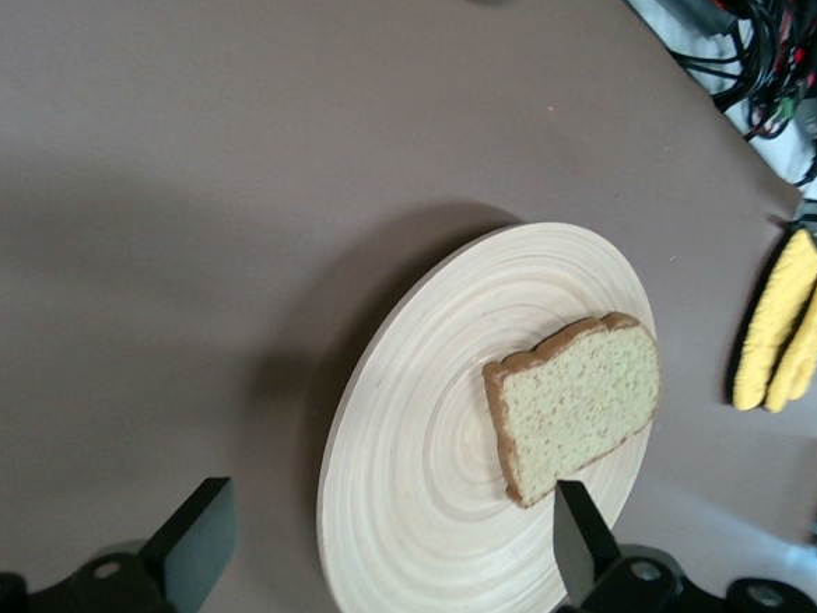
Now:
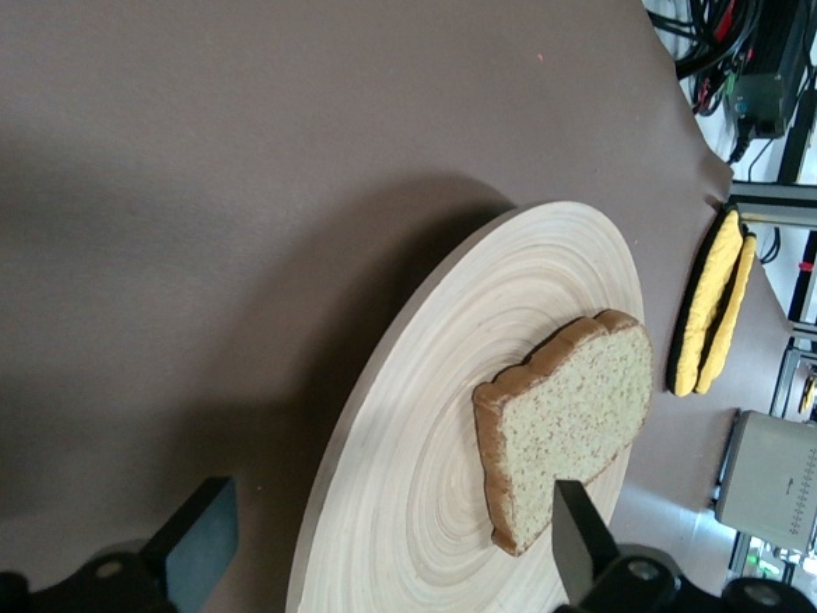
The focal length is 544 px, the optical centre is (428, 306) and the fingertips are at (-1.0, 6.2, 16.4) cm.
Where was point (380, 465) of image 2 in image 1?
[395, 410]
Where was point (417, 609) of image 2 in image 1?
[433, 529]
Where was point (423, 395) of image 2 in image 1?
[433, 363]
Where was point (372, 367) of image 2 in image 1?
[379, 335]
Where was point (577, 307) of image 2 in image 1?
[583, 308]
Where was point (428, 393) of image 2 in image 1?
[438, 363]
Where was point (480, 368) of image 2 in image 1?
[489, 350]
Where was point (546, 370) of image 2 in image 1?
[545, 355]
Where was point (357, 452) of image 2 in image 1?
[371, 393]
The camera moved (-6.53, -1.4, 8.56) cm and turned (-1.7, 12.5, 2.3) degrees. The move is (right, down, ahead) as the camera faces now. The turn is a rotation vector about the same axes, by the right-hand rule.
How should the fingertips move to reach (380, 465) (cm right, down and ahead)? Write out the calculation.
Same point in image 1: (395, 410)
Lens distortion: small
Without the rotation = (395, 410) rotated by (1.7, -12.5, -2.3) degrees = (277, 401)
Disparity in x = 277 - 380 = -103 px
Pixels from centre = 277 - 428 = -151 px
Depth = (focal length * move right - pixels from centre * move ahead) / disparity = (544 * (-6.53) - (-151) * 8.56) / (-103) = (-3552.32 - (-1292.56)) / (-103) = -2259.76 / (-103) = 21.9 cm
Right of the camera = (x - centre x) * depth / focal length = (380 - 428) * 21.9 / 544 = -1.9 cm
Down from the camera = (y - centre y) * depth / focal length = (465 - 306) * 21.9 / 544 = 6.4 cm
From the fingertips = (right, down, depth) - fingertips = (-1.9, 6.4, 21.9) - (-1.0, 6.2, 16.4) = (-0.9, 0.2, 5.5) cm
Between the fingers? no
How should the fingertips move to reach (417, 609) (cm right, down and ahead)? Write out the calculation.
Same point in image 1: (433, 529)
Lens distortion: small
Without the rotation = (433, 529) rotated by (1.7, -12.5, -2.3) degrees = (322, 517)
Disparity in x = 322 - 417 = -95 px
Pixels from centre = 322 - 428 = -106 px
Depth = (focal length * move right - pixels from centre * move ahead) / disparity = (544 * (-6.53) - (-106) * 8.56) / (-95) = (-3552.32 - (-907.36)) / (-95) = -2644.96 / (-95) = 27.8 cm
Right of the camera = (x - centre x) * depth / focal length = (417 - 428) * 27.8 / 544 = -0.6 cm
Down from the camera = (y - centre y) * depth / focal length = (609 - 306) * 27.8 / 544 = 15.5 cm
From the fingertips = (right, down, depth) - fingertips = (-0.6, 15.5, 27.8) - (-1.0, 6.2, 16.4) = (0.4, 9.3, 11.4) cm
Between the fingers? no
